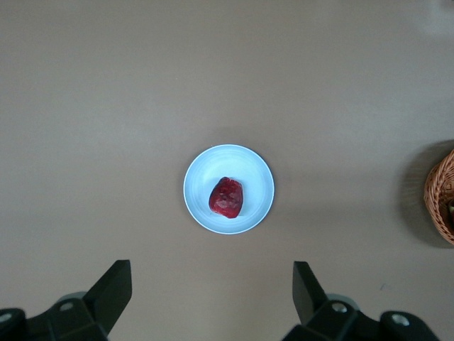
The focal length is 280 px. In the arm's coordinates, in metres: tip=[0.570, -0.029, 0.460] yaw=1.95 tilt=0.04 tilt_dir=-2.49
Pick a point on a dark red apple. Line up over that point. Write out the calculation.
Dark red apple: pixel (225, 198)
Spot straight below the gripper: (226, 195)
Error right in the picture ≈ -0.001 m
Error up in the picture ≈ -0.006 m
Picture right, in the arm's axes = (cos(yaw), sin(yaw)) = (cos(1.95), sin(1.95)) = (-0.370, 0.929)
Picture up, in the arm's axes = (-sin(yaw), cos(yaw)) = (-0.929, -0.370)
Move = error right * picture right + error up * picture up = -0.001 * (-0.370, 0.929) + (-0.006) * (-0.929, -0.370) = (0.006, 0.001) m
New position = tip + move = (0.570, -0.029) + (0.006, 0.001) = (0.576, -0.028) m
Length of the move = sqrt(0.006^2 + 0.001^2) = 0.006 m
Already lined up (within 0.02 m)? 0.006 < 0.02, so yes
